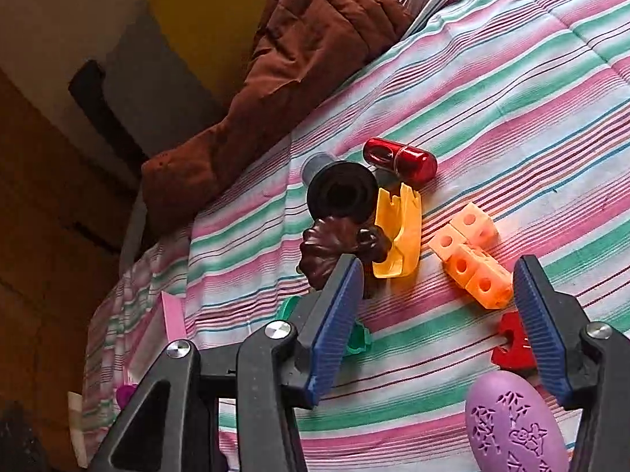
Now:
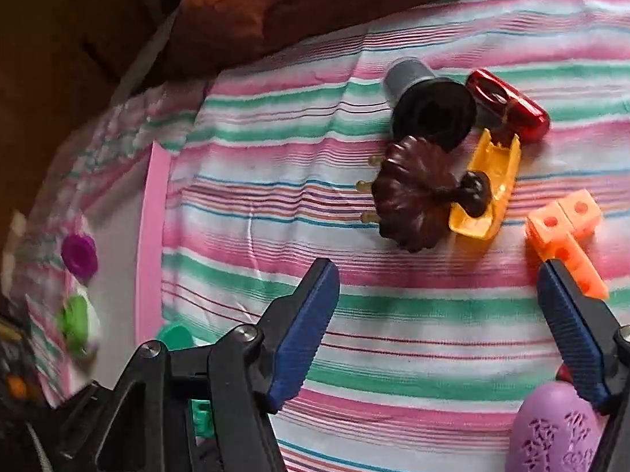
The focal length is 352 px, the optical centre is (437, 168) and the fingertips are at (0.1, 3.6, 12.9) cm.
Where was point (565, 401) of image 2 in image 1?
[499, 385]
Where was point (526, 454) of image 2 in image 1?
[478, 440]
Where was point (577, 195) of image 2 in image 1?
[465, 210]
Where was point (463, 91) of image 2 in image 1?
[355, 166]
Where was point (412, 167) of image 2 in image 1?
[326, 243]
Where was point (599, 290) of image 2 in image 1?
[499, 284]
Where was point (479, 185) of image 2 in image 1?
[372, 236]
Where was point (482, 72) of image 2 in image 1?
[372, 141]
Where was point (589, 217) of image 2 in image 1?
[479, 224]
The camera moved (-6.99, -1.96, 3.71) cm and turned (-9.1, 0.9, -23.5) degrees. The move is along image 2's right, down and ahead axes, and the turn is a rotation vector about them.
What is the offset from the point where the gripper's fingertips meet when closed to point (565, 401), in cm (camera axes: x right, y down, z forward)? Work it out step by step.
Same point in image 1: (499, 385)
Lens distortion: too large to triangulate
Estimated depth ≈ 12.3 cm
Right of the camera ≈ 5.6 cm
Down from the camera ≈ 10.3 cm
From the fingertips = (right, down, depth) − fingertips = (5.6, 10.3, 12.3) − (0.1, 3.6, 12.9) = (5.5, 6.7, -0.6) cm
Is that point where the fingertips would close? no
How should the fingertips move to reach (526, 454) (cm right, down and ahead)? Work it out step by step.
Same point in image 1: (478, 440)
Lens distortion: too large to triangulate
Estimated depth ≈ 11.1 cm
Right of the camera ≈ 3.8 cm
Down from the camera ≈ 12.4 cm
From the fingertips = (right, down, depth) − fingertips = (3.8, 12.4, 11.1) − (0.1, 3.6, 12.9) = (3.7, 8.8, -1.8) cm
Is that point where the fingertips would close? no
